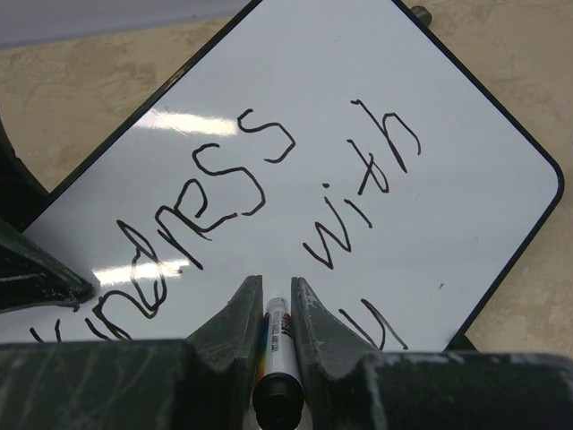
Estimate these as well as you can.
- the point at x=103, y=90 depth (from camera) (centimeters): 57.5
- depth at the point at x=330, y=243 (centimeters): 28.8
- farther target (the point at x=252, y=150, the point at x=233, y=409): point at x=252, y=150
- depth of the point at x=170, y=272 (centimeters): 26.3
